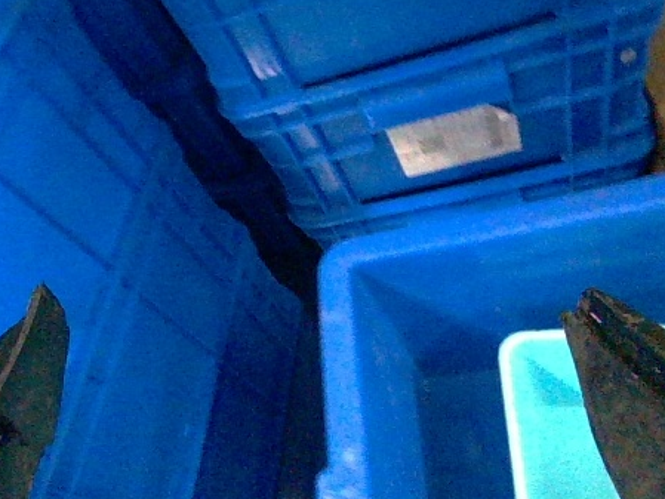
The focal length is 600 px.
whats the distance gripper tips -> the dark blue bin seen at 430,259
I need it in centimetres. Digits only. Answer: 21.8
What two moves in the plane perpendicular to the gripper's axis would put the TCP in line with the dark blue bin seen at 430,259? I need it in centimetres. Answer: right by 7.5, down by 11.7
